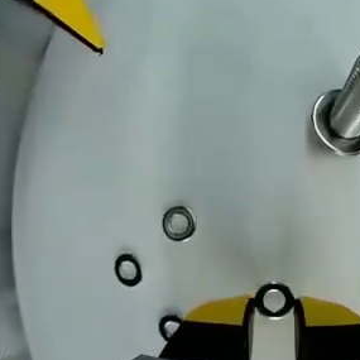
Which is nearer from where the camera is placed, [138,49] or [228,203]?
[228,203]

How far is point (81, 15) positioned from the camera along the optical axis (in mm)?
102

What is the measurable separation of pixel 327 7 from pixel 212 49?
0.293ft

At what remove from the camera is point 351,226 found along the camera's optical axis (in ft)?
0.366

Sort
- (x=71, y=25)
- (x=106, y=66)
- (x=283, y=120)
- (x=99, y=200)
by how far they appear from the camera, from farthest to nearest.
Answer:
1. (x=106, y=66)
2. (x=99, y=200)
3. (x=283, y=120)
4. (x=71, y=25)

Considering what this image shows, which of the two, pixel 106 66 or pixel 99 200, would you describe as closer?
pixel 99 200

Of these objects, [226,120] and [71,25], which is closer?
[71,25]

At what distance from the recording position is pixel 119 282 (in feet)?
0.483

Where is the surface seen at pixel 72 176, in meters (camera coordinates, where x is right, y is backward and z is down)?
(-0.074, -0.172, -0.003)

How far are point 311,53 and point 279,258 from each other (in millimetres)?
122

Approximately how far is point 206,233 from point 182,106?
7.3cm

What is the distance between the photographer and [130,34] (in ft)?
0.599

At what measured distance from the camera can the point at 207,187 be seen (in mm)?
140

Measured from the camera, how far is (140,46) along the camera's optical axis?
17.6cm

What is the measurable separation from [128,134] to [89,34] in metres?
0.068

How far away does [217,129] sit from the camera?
0.144 metres

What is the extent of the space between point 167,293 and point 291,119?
116 mm

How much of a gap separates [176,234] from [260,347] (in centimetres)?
7.5

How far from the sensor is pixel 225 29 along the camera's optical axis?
15.7 centimetres

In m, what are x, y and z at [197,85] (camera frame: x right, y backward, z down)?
(0.008, -0.154, -0.056)

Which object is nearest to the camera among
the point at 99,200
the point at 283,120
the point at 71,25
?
the point at 71,25

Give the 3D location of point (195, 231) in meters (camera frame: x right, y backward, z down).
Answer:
(0.007, -0.138, 0.027)

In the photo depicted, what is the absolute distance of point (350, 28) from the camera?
0.427ft
